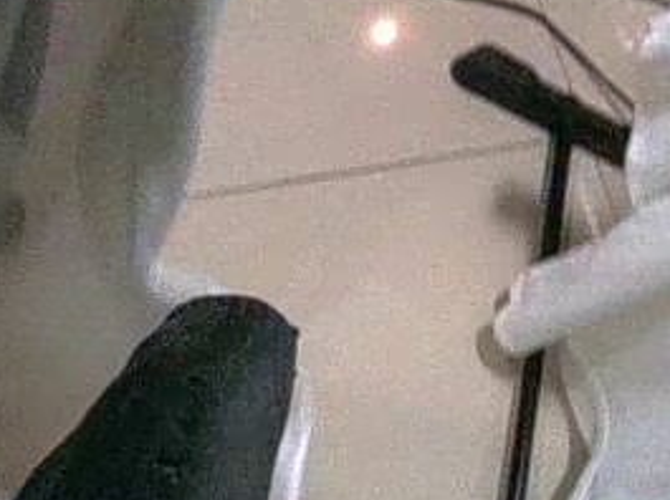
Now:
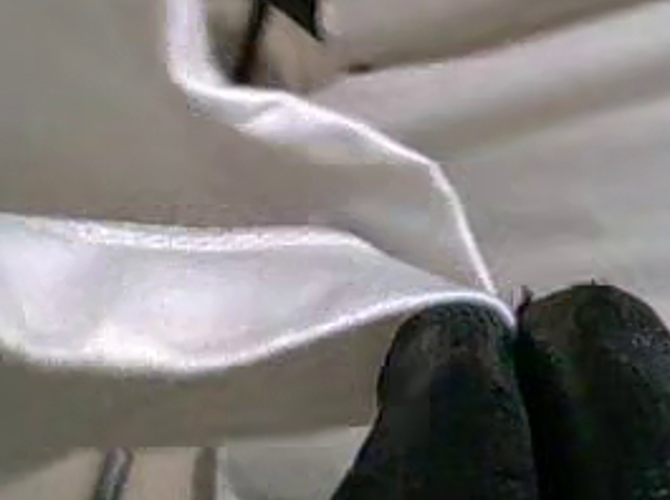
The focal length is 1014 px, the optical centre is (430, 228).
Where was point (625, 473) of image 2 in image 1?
on the gripper
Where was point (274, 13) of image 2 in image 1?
[574, 151]
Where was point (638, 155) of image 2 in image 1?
out of view
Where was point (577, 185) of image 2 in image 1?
out of view
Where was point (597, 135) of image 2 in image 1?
out of view
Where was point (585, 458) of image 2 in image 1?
on the gripper
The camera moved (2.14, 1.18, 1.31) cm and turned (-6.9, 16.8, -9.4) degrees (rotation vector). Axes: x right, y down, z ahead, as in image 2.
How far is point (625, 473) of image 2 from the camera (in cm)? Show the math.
Same point in image 1: it moves with the camera, so can't triangulate
Estimated depth ≈ 6.5 cm
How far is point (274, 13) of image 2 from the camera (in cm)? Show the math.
Same point in image 1: (574, 151)
Lens distortion: small
Without the rotation = (574, 151) rotated by (6.9, -16.8, 9.4) degrees = (297, 27)
Disparity in x = 297 - 274 = 23 px
Pixels from centre = 297 - 430 = -133 px
Depth = (focal length * move right - pixels from centre * move ahead) / disparity = (1014 * 2.14 - (-133) * 1.31) / 23 = (2169.96 - (-174.23)) / 23 = 2344.19 / 23 = 101.9 cm
